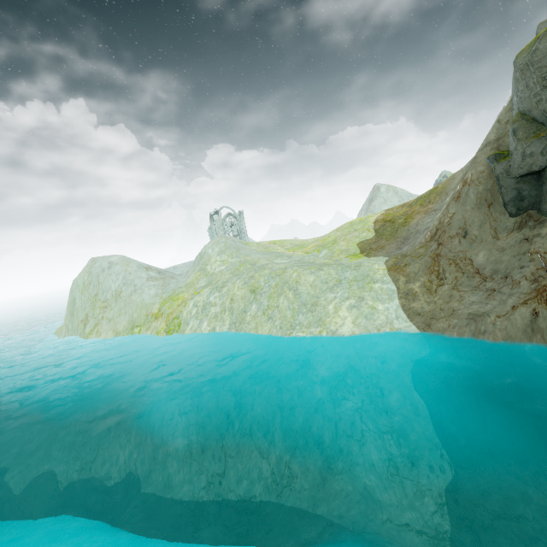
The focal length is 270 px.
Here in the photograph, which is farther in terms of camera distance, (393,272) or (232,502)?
(393,272)

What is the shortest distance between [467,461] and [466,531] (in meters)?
2.26

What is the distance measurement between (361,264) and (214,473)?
1598 centimetres

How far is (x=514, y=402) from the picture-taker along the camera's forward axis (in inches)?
444

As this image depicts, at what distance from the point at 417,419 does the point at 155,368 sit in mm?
18852

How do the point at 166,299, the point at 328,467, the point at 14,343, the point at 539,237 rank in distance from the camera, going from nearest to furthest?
1. the point at 328,467
2. the point at 539,237
3. the point at 166,299
4. the point at 14,343

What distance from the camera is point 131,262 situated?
1305 inches

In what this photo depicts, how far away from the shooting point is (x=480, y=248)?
1562cm

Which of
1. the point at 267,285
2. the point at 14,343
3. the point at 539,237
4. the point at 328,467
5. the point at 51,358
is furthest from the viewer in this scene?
the point at 14,343

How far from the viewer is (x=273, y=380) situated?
1603 cm

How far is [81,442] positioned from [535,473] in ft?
85.8

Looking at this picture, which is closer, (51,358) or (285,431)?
(285,431)

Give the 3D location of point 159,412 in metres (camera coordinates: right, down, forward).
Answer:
(-7.25, 8.82, 17.38)

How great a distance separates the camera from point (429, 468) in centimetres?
1107

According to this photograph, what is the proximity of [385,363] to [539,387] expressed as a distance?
19.2 ft

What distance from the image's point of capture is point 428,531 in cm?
972

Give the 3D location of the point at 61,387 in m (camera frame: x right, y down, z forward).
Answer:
(-18.83, 10.12, 24.25)

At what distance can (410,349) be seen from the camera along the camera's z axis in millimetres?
14305

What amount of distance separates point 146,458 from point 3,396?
22.1 m

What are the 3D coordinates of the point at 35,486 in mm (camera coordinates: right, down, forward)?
(-15720, 14083, 18062)

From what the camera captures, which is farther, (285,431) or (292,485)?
(285,431)

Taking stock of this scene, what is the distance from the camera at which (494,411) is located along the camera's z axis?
11484 millimetres

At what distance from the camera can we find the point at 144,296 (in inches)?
1139
